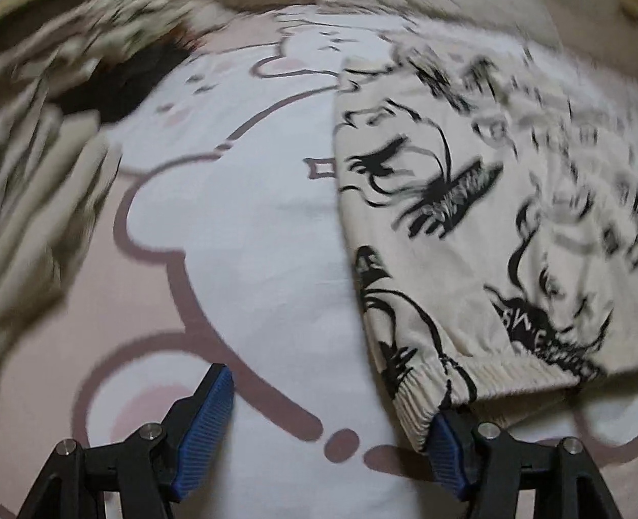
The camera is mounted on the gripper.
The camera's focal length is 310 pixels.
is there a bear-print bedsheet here yes
